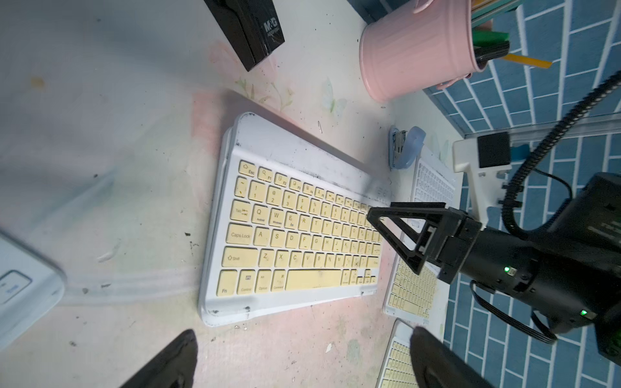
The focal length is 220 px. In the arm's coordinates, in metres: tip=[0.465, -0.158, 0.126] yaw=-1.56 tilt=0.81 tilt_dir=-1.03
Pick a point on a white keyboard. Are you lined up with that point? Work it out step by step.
White keyboard: pixel (294, 252)
Spot straight below the gripper: (222, 271)
Offset right in the picture ≈ 0.068 m
Offset up in the picture ≈ -0.001 m
Picture right, in the arm's axes = (cos(yaw), sin(yaw)) = (cos(-1.56), sin(-1.56)) = (0.011, -1.000)
Picture up, in the arm's axes = (-sin(yaw), cos(yaw)) = (1.000, 0.011)
Move = offset right × picture right + offset up × picture up = 0.068 × (0.011, -1.000) + (-0.001) × (1.000, 0.011) = (0.000, -0.068) m
Goal = tip + move = (0.465, -0.158) + (0.000, -0.068) = (0.465, -0.226) m
Distance to move = √(0.000² + (-0.068)²) = 0.068 m
Lined up (within 0.02 m)? 0.068 ≥ 0.02, so no
